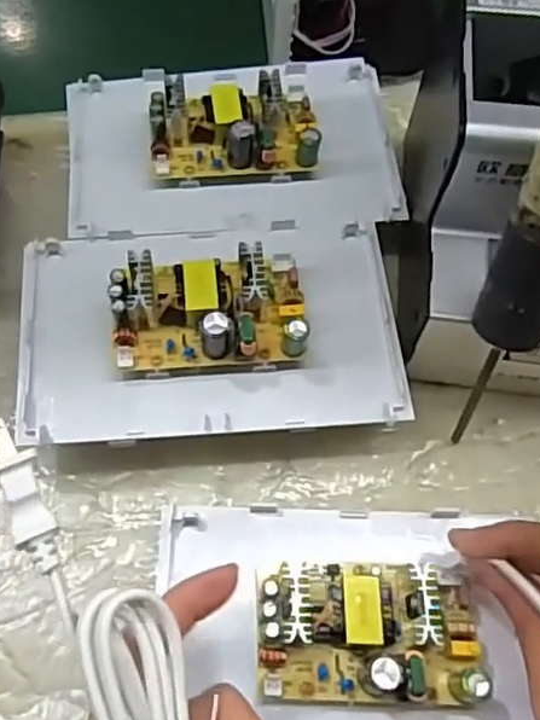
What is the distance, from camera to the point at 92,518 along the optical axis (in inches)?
14.86

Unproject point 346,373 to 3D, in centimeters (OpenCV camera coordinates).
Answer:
(3.9, 0.7, 37.4)

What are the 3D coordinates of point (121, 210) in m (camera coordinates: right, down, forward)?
(-0.087, -0.087, 0.403)

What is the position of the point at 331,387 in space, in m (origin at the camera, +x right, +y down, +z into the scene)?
(0.031, 0.013, 0.371)

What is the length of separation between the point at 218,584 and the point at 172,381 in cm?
11.9

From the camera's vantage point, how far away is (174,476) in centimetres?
38.9

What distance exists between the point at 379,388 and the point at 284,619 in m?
0.120

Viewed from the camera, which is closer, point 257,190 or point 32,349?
point 32,349

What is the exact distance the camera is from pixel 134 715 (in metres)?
0.226

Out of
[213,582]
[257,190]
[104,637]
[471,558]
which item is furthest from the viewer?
[257,190]

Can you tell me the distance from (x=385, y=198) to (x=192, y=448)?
0.183m

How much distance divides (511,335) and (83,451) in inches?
8.97

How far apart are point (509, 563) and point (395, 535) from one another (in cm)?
7.4

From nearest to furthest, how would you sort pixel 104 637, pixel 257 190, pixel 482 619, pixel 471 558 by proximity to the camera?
pixel 104 637 → pixel 471 558 → pixel 482 619 → pixel 257 190

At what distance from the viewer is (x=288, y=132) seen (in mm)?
422

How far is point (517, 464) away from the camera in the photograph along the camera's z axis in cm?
40.3

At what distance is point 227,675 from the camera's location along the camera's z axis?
35.5 cm

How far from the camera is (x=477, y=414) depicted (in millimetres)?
414

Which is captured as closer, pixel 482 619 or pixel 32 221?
pixel 482 619

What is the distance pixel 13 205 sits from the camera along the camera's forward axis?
1.494 ft

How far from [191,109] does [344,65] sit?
0.351ft

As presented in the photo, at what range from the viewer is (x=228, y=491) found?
0.387 meters

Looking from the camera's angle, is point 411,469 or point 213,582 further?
point 411,469
